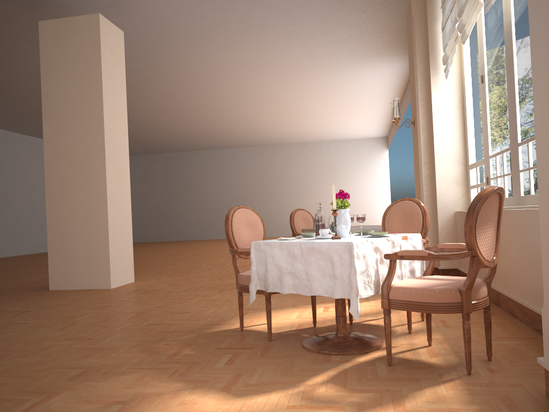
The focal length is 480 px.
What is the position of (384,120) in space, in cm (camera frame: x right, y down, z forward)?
(379, -314, 1645)

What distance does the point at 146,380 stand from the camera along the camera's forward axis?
2495 mm

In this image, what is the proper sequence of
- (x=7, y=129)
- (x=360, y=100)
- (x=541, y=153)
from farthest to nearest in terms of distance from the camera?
(x=7, y=129) > (x=360, y=100) > (x=541, y=153)

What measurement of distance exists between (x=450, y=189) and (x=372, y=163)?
14717 millimetres

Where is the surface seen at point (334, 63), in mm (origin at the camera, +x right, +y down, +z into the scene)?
(1250, -3109, 9942)

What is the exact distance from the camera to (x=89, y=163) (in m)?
6.26

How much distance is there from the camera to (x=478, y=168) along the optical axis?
5.00m

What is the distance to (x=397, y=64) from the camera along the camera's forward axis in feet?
33.6

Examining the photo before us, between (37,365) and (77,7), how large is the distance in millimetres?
5779

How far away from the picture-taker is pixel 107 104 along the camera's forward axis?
633 cm

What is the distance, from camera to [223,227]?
2110 centimetres

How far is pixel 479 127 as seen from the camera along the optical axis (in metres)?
4.88

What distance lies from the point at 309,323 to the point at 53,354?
1794 mm

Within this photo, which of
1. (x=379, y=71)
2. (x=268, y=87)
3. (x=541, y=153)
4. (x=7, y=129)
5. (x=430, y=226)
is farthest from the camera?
(x=7, y=129)

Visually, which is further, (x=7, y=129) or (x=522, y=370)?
(x=7, y=129)

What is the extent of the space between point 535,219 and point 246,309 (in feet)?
8.13

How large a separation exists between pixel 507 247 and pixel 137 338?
9.33 feet

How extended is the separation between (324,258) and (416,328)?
3.79 ft

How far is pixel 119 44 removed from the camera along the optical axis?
675 cm

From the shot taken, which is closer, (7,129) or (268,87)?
(268,87)

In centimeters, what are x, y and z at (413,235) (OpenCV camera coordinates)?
(87, 15, 297)

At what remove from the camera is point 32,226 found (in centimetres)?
1609

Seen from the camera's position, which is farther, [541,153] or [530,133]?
[530,133]
